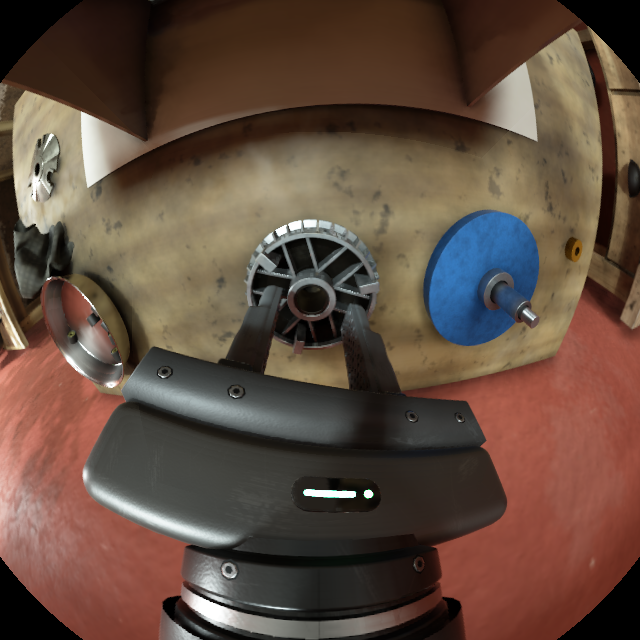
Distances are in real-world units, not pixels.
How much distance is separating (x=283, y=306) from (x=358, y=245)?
70 millimetres

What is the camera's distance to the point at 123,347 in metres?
0.190

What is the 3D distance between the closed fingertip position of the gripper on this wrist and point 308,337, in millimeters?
47

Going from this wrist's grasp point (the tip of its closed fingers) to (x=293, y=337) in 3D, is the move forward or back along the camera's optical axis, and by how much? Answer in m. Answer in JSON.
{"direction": "forward", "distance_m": 0.039}

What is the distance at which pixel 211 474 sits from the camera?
36 mm

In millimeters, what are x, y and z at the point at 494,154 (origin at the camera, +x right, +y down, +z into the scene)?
(144, -137, 127)

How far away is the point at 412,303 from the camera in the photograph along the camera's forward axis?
0.203m

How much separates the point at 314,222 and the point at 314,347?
3.70 inches

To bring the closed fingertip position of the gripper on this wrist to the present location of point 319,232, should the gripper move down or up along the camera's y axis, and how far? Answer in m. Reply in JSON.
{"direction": "up", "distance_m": 0.047}

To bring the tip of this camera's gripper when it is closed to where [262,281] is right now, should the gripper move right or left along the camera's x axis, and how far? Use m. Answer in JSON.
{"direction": "left", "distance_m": 0.038}

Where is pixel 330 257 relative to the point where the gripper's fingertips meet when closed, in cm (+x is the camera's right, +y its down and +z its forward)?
(1.2, -3.5, 0.7)

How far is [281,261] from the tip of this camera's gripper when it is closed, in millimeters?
45

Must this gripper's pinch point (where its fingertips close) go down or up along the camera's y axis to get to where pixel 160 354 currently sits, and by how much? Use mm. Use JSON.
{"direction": "down", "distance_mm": 17}

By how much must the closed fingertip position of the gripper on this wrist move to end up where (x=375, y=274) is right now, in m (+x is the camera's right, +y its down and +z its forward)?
(0.046, -0.027, 0.020)

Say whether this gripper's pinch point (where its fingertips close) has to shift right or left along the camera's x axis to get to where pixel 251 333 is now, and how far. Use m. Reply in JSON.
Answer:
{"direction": "left", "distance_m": 0.024}

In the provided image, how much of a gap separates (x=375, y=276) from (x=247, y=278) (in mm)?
94

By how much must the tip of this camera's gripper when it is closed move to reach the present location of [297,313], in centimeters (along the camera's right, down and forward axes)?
(-1.1, 0.3, 1.4)

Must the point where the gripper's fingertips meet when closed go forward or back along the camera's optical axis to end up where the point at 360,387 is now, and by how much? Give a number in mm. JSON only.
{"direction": "back", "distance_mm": 53}

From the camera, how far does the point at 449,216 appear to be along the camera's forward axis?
0.160 metres

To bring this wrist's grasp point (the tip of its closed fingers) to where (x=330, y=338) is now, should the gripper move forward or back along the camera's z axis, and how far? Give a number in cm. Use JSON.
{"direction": "forward", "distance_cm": 3.9}
